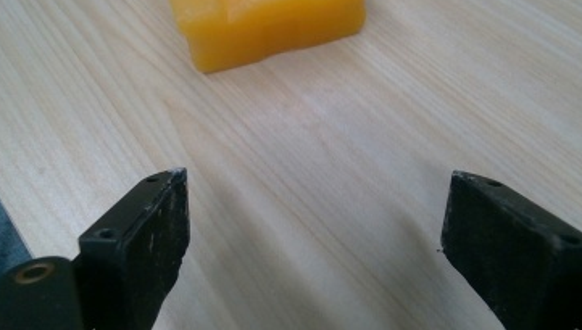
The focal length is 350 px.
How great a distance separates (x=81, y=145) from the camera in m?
0.13

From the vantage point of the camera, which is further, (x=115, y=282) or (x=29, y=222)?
(x=29, y=222)

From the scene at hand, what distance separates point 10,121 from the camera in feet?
0.44

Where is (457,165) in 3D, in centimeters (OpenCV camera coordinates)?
(5.8, 0.0, 12.3)

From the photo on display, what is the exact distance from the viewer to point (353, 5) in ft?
0.42

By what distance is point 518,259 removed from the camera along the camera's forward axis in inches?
2.73

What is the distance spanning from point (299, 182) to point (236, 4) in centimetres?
6.4

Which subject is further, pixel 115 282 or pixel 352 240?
pixel 352 240

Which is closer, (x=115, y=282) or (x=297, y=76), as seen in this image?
(x=115, y=282)

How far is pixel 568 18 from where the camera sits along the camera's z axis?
0.14 metres

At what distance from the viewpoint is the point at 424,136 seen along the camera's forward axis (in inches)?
5.00

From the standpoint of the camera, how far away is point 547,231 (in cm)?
6.5

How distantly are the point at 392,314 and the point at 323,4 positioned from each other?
0.10 metres

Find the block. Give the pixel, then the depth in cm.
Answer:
(266, 10), 11.8 cm

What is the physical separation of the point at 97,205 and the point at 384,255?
3.92 inches

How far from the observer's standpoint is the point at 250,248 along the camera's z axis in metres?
0.12

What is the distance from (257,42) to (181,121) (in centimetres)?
4.2

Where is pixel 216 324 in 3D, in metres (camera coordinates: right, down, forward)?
(-0.023, 0.049, 0.107)
